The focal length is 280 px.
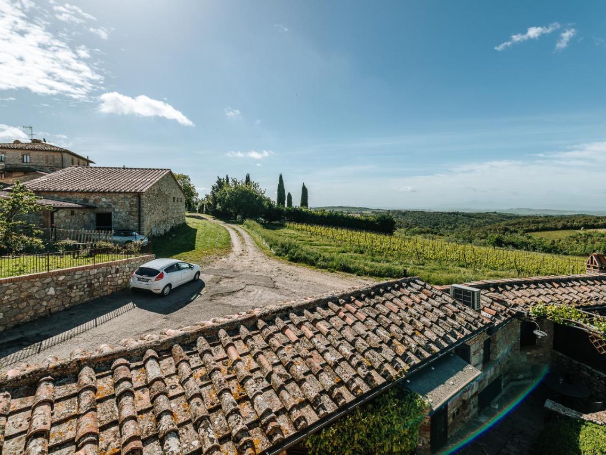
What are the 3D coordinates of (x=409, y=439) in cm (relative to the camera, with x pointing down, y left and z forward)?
(336, -168, 450)

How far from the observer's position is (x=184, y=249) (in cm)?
2282

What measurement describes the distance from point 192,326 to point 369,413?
10.8 ft

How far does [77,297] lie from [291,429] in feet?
43.2

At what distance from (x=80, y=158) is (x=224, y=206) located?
26318mm

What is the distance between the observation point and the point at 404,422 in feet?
14.4

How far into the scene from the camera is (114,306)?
40.7ft

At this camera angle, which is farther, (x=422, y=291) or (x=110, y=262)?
(x=110, y=262)

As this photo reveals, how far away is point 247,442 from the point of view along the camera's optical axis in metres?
3.11

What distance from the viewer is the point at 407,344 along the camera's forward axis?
5365mm

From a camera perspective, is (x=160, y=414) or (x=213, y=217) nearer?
(x=160, y=414)

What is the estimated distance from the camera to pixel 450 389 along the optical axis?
4.85m

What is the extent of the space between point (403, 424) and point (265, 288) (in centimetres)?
1200

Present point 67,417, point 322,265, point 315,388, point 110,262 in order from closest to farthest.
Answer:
point 67,417 < point 315,388 < point 110,262 < point 322,265

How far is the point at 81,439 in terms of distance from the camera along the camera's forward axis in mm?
2852

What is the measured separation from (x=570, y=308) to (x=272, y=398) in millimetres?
8931

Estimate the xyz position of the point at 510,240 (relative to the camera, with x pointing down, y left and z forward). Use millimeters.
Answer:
(2426, -38175, 52472)

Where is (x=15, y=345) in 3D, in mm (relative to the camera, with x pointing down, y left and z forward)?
(3828, 9318, 9212)

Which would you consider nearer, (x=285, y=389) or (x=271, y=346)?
(x=285, y=389)

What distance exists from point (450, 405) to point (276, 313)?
14.2 ft

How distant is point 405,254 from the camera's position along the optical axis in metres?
27.5

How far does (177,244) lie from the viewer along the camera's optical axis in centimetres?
2431

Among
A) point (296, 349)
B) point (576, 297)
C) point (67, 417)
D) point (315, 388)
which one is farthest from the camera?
point (576, 297)
